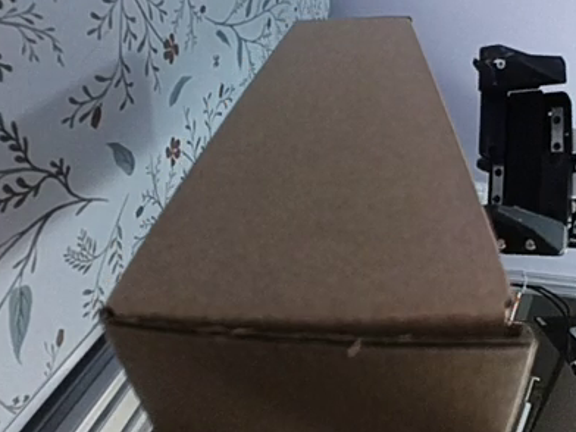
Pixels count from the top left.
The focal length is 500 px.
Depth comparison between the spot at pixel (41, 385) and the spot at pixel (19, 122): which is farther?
That would be the spot at pixel (41, 385).
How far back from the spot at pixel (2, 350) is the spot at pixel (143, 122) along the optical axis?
About 86 millimetres further away.
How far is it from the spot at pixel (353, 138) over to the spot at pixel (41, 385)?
Best guess: 194 millimetres.
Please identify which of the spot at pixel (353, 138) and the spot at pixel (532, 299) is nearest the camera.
I'd say the spot at pixel (353, 138).
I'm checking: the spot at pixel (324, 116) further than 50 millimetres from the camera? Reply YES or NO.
YES.
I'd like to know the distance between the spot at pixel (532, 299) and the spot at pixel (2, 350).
About 955 millimetres.
